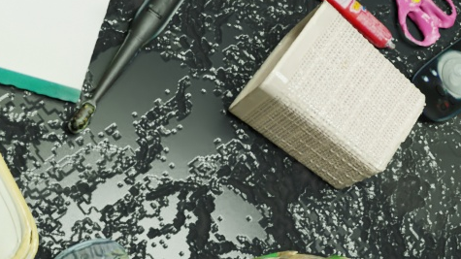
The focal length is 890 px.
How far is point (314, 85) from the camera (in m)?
0.633
